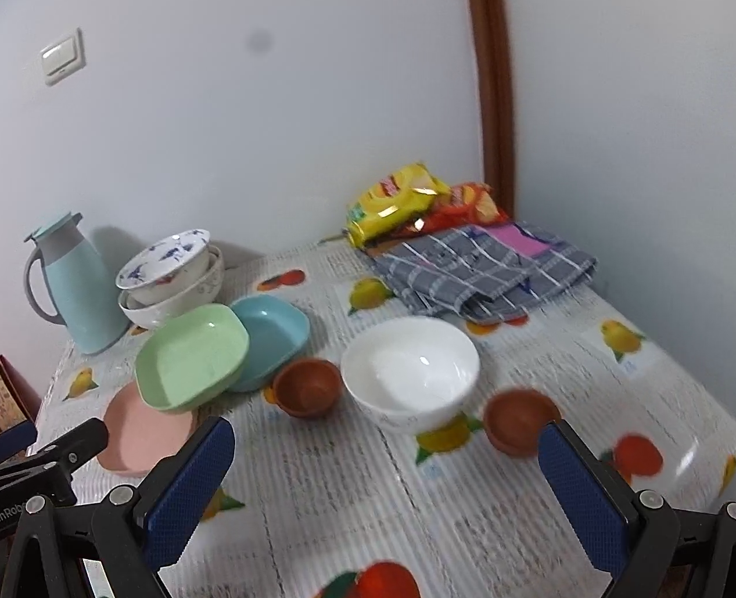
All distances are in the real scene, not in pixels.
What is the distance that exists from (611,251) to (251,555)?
65.7cm

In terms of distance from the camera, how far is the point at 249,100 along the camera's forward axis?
537 millimetres

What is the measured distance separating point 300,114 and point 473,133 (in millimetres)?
371

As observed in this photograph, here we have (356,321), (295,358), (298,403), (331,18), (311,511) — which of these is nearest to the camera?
(311,511)

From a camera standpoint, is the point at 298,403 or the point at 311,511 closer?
the point at 311,511

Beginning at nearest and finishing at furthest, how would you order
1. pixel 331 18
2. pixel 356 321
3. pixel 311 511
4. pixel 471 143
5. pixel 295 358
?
pixel 311 511
pixel 295 358
pixel 356 321
pixel 331 18
pixel 471 143

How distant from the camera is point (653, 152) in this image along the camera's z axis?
35.6 cm

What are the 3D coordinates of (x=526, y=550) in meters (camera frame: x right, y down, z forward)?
(0.118, 0.190, 0.202)

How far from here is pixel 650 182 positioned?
0.382 metres

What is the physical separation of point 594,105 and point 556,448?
0.579m

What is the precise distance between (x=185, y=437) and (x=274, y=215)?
44.8cm

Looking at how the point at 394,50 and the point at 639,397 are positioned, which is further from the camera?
the point at 394,50

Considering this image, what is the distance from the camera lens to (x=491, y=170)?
28.62 inches

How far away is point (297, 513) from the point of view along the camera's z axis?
25.9cm

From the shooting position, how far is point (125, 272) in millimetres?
509

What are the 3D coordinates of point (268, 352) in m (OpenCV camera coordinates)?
(-0.123, 0.064, 0.427)

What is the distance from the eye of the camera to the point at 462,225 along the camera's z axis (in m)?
0.578

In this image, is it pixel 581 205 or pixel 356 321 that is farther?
pixel 581 205

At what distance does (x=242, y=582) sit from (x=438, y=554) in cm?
15.9

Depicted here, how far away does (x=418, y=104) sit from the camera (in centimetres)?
63.7

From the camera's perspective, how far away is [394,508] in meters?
0.254

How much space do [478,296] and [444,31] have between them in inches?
22.02

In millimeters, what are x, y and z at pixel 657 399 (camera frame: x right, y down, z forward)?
(299, 100, 271)
